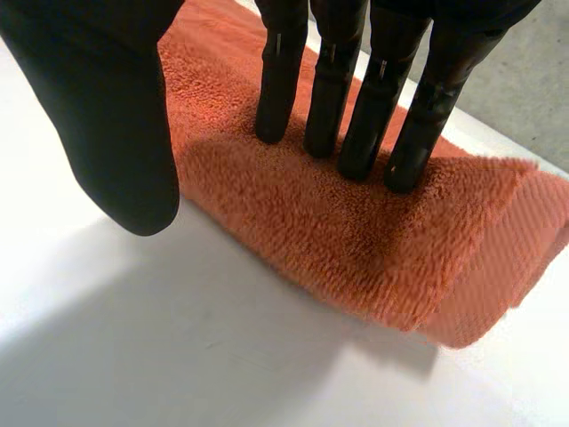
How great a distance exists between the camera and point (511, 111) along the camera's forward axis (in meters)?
0.545

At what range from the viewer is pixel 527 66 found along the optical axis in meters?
0.515

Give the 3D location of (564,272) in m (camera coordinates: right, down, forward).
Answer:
(0.193, 0.042, 0.236)

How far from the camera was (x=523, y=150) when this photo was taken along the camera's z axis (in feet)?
1.764

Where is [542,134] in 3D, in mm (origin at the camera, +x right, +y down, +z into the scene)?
(403, -117, 535)

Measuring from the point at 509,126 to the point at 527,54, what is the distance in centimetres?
10.5

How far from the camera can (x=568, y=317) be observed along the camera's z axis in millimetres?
206

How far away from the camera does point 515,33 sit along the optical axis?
1.670 feet

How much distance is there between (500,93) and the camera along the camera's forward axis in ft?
1.786

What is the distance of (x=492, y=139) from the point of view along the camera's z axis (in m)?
0.524

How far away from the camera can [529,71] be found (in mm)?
516

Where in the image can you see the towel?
(356, 231)
